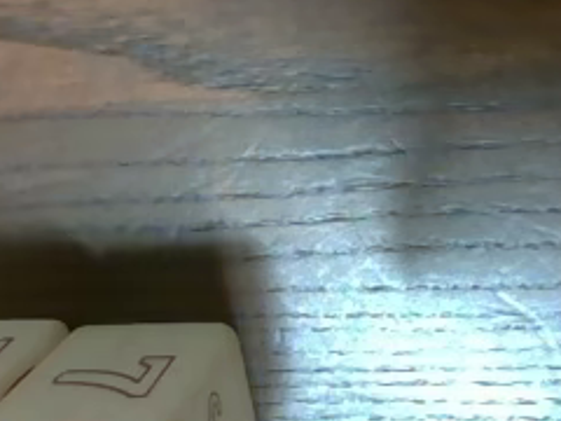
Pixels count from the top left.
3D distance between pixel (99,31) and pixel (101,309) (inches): 1.9
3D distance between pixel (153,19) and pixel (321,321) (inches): 2.1
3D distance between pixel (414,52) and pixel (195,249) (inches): 1.9
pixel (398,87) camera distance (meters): 0.110
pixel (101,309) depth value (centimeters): 13.9
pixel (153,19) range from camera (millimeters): 117
